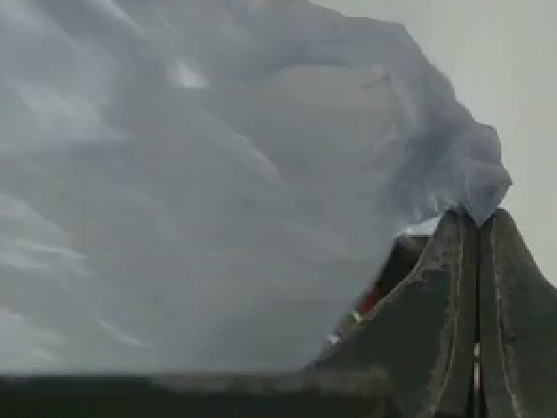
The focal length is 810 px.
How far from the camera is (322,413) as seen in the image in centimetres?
3.4

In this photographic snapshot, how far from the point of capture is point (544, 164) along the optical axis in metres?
0.517

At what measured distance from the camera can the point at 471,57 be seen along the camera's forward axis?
22.82 inches

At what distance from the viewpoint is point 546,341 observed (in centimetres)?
8.2

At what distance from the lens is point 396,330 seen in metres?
0.090

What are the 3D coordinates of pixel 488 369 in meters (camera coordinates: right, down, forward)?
(0.021, 0.016, 0.080)

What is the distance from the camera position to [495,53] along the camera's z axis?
55.6 cm

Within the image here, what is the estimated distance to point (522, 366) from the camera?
76 mm

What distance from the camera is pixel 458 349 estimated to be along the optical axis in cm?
8.4

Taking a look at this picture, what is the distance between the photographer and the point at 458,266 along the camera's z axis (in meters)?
0.109
